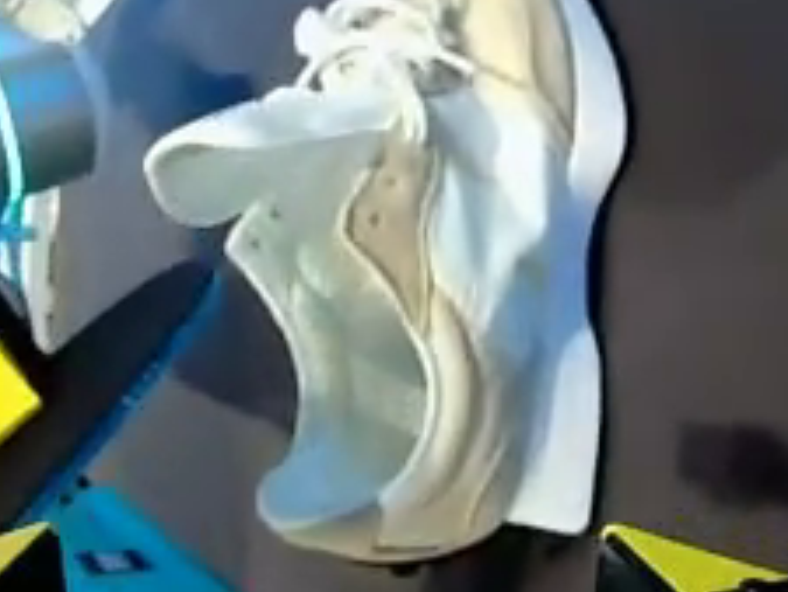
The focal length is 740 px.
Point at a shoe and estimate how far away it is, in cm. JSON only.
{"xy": [397, 187], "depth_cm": 23.2}
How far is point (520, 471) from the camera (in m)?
0.254
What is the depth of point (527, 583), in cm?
29.3
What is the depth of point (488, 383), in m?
0.237
